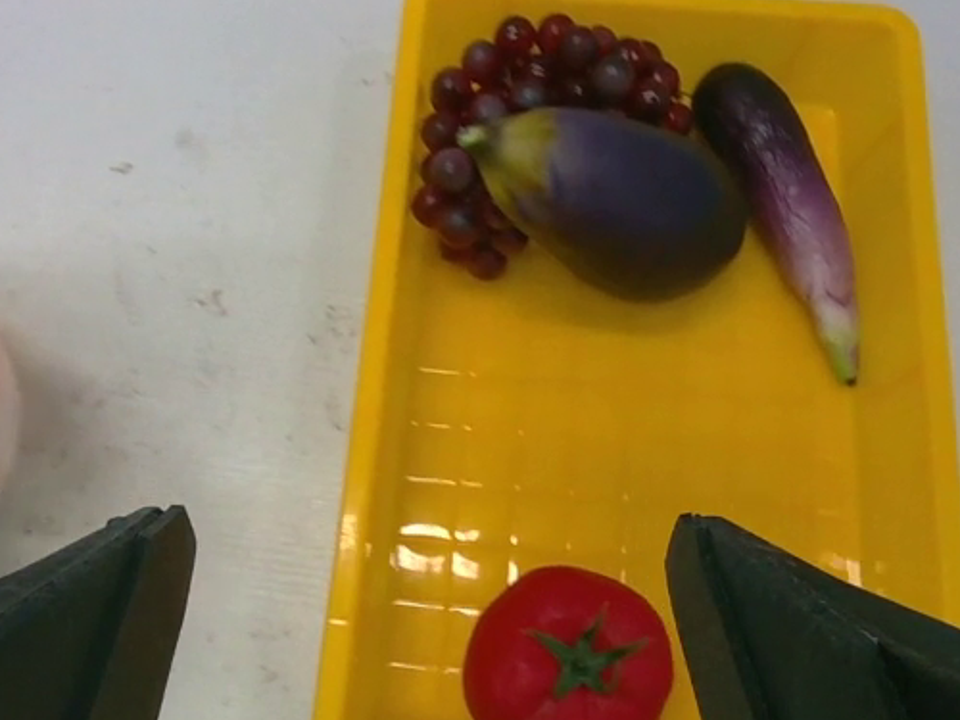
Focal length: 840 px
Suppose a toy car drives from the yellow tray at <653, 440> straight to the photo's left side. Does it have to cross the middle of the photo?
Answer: yes
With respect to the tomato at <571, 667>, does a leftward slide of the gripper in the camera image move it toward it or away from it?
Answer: away from it
